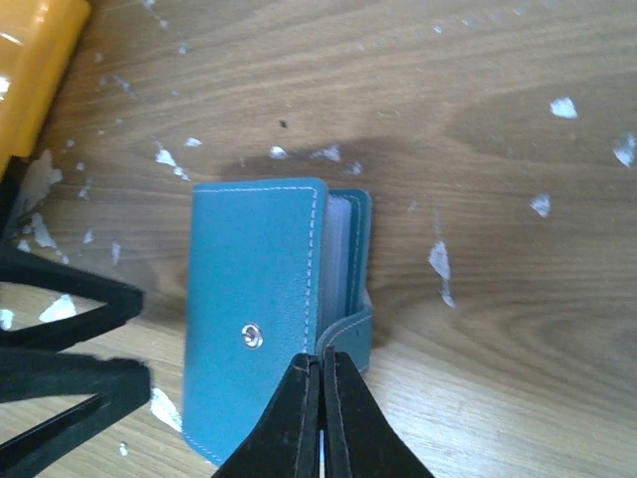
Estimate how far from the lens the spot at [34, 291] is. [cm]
24.2 centimetres.
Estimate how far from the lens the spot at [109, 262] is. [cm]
21.2 centimetres.
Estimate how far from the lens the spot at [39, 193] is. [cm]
24.2 centimetres.
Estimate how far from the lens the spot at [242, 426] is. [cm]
13.3 centimetres.
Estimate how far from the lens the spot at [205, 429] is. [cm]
14.5 centimetres.
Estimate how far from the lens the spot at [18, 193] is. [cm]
25.2 centimetres.
